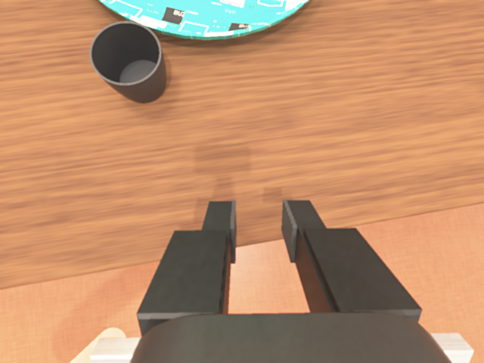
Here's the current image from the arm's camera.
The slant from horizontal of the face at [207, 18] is 0 deg.
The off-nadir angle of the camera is 9 deg.
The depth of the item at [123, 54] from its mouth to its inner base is 1.5 in.
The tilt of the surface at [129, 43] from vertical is 7 deg.
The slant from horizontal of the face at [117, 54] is 81 deg.
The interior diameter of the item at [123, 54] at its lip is 2.0 in.
